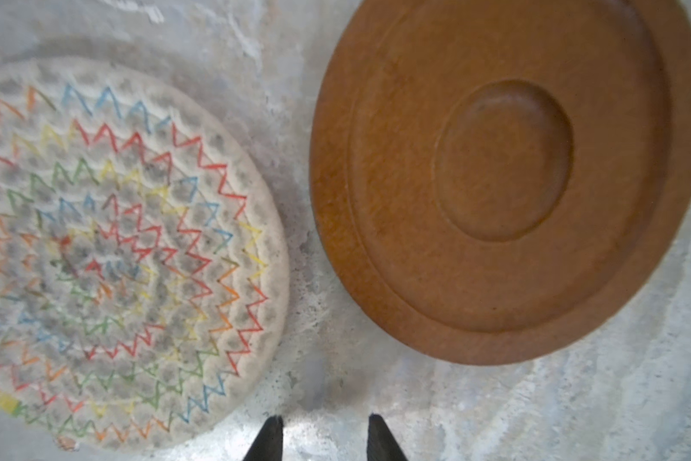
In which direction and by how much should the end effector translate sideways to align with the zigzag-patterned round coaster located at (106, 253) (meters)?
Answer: For the zigzag-patterned round coaster located at (106, 253): 0.062 meters to the left.
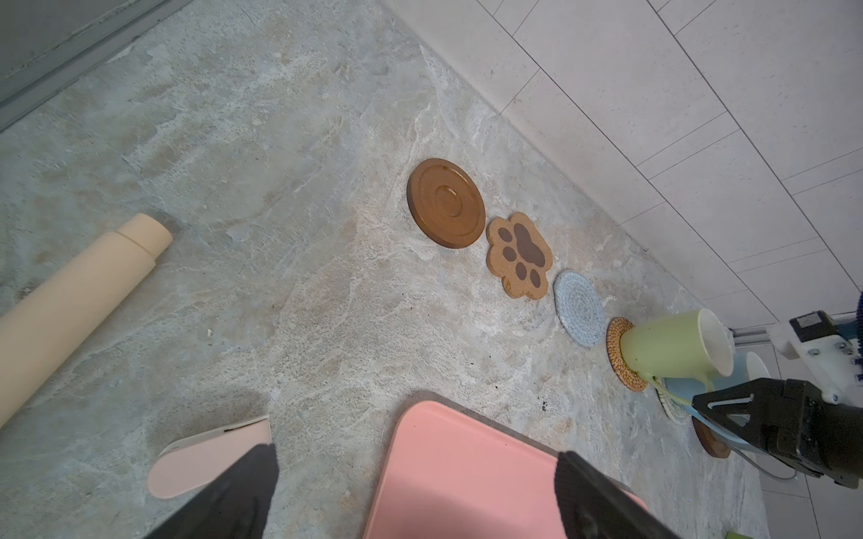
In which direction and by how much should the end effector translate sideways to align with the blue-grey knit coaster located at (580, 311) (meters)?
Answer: For the blue-grey knit coaster located at (580, 311): 0.235 meters to the right.
